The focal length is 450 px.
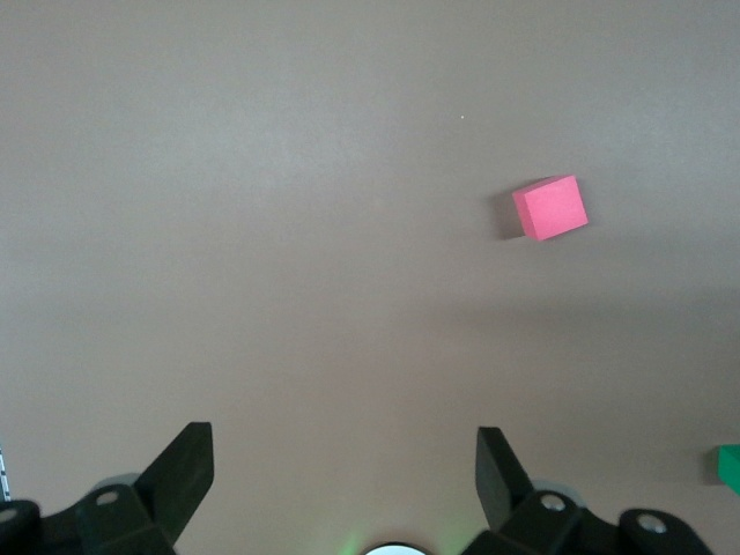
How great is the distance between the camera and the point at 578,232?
0.576 metres

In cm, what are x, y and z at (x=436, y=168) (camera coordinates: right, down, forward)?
(8.0, -14.6, 57.4)

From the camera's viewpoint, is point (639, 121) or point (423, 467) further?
point (423, 467)

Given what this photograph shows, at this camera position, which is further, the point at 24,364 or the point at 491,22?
the point at 24,364

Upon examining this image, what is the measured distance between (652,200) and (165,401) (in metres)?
0.737

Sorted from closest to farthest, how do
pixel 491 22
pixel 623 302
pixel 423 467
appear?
pixel 491 22 → pixel 623 302 → pixel 423 467

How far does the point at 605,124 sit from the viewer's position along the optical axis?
54.6 cm

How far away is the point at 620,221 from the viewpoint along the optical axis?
569 millimetres

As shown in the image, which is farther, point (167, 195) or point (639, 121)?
point (167, 195)

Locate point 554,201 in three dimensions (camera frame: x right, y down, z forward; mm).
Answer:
(208, -93, 513)

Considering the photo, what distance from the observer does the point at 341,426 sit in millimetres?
663

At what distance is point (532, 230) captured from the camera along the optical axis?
535 millimetres

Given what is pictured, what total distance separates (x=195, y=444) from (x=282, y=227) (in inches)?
19.37

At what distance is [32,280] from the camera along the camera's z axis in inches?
25.77

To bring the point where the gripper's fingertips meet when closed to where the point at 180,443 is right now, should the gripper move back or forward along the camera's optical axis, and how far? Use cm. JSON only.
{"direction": "back", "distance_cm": 3.1}

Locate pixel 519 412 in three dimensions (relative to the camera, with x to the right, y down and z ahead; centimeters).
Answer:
(20.8, 18.5, 63.5)

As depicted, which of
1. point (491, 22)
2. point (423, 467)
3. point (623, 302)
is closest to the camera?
point (491, 22)

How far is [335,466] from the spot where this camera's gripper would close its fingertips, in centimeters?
56.1

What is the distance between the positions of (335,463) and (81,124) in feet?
1.962

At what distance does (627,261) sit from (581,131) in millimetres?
179

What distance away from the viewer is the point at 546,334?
608mm

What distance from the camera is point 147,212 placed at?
61.9 centimetres

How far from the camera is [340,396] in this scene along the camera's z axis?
2.144 ft

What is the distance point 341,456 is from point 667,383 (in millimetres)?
472

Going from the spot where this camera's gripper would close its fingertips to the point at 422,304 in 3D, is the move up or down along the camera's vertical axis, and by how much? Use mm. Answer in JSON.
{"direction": "up", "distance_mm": 32}

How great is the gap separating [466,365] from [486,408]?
0.071 m

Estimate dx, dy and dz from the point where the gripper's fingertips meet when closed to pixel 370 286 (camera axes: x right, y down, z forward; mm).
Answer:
(6, -57, 450)
